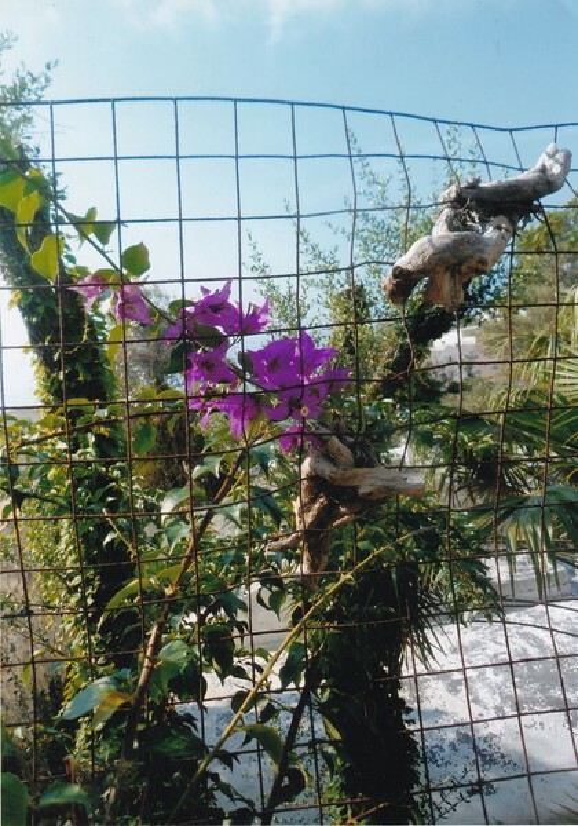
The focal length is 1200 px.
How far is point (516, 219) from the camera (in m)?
1.132
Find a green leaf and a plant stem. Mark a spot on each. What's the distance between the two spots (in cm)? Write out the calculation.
Green leaf: pixel (124, 595), depth ≈ 108.1 cm
Plant stem: pixel (271, 666), depth ≈ 107.2 cm
Gap in the image plane ≈ 14.7 cm
Depth gap = 108.1 - 107.2 = 0.9 cm
Total distance = √(gap in the image plane² + depth gap²) = √(14.7² + 0.9²) = 14.7 cm
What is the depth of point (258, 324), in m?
1.061
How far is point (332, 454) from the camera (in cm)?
109.5
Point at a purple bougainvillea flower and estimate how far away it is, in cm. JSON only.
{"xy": [288, 361], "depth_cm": 106.6}
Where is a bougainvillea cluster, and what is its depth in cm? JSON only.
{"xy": [233, 364], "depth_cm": 106.3}
